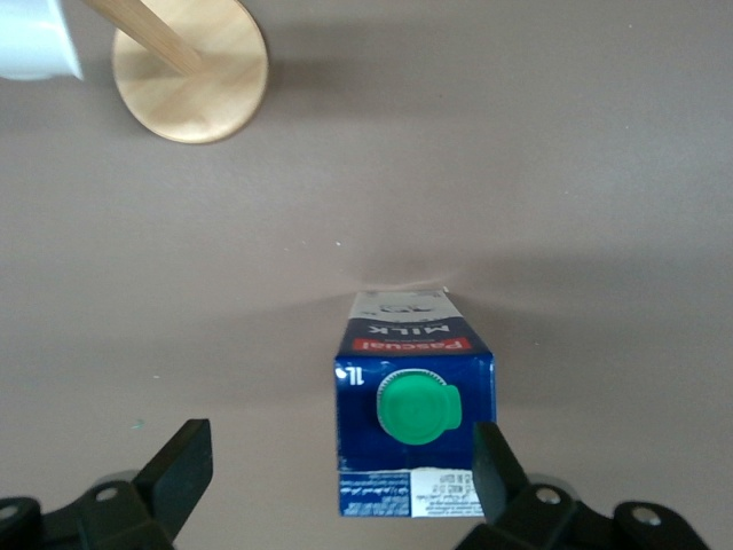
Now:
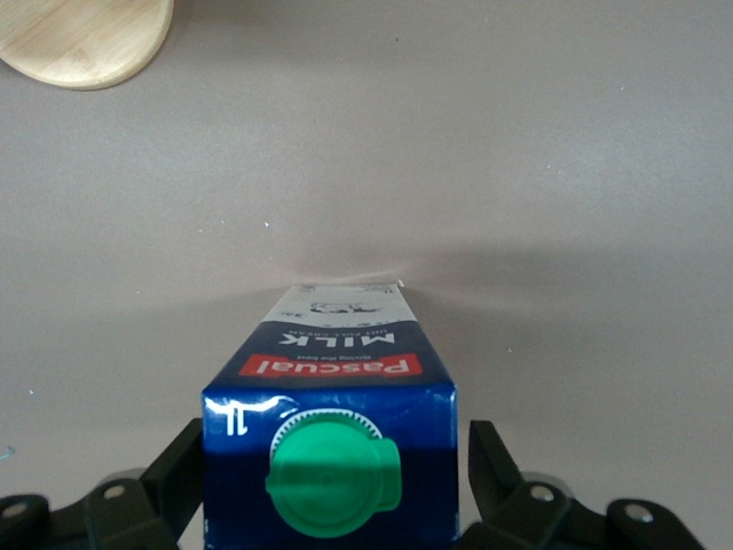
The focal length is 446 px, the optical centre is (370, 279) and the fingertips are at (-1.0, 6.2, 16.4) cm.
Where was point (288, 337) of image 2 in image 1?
[373, 328]
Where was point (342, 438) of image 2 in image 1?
[424, 385]
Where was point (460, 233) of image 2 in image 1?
[494, 248]
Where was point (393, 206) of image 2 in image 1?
[439, 227]
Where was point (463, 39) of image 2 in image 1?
[493, 93]
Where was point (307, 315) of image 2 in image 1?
[380, 314]
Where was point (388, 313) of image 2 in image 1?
[440, 312]
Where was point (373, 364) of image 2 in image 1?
[437, 344]
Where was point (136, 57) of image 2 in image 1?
[241, 119]
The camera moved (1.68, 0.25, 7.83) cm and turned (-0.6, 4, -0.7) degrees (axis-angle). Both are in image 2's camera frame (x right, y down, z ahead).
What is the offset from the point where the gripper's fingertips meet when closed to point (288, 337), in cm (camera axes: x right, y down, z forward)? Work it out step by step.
In image 1: (373, 328)
Lens distortion: small
With the camera's turn undone = (373, 328) rotated by (0.6, -4, 0.7) degrees = (341, 323)
Disparity in x = 341 - 288 = 53 px
Pixels from centre = 341 - 370 = -29 px
Depth = (focal length * move right - pixels from centre * move ahead) / disparity = (446 * 1.68 - (-29) * 7.83) / 53 = (749.28 - (-227.07)) / 53 = 976.35 / 53 = 18.4 cm
Right of the camera = (x - centre x) * depth / focal length = (288 - 370) * 18.4 / 446 = -3.4 cm
Down from the camera = (y - centre y) * depth / focal length = (337 - 279) * 18.4 / 446 = 2.4 cm
From the fingertips = (right, down, depth) - fingertips = (-3.4, 2.4, 18.4) - (-1.0, 6.2, 16.4) = (-2.4, -3.8, 2.0) cm
Is that point where the fingertips would close? no
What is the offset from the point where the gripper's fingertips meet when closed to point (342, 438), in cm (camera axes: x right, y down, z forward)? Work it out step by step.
In image 1: (424, 385)
Lens distortion: small
With the camera's turn undone = (424, 385) rotated by (0.6, -4, 0.7) degrees = (391, 380)
Disparity in y = 380 - 438 = -58 px
Pixels from centre = 380 - 279 = 101 px
Depth = (focal length * move down - pixels from centre * move ahead) / disparity = (446 * 0.25 - 101 * 7.83) / (-58) = (111.5 - 790.83) / (-58) = -679.33 / (-58) = 11.7 cm
Right of the camera = (x - centre x) * depth / focal length = (342 - 370) * 11.7 / 446 = -0.7 cm
Down from the camera = (y - centre y) * depth / focal length = (438 - 279) * 11.7 / 446 = 4.2 cm
From the fingertips = (right, down, depth) - fingertips = (-0.7, 4.2, 11.7) - (-1.0, 6.2, 16.4) = (0.3, -2.0, -4.7) cm
Is that point where the fingertips would close? no
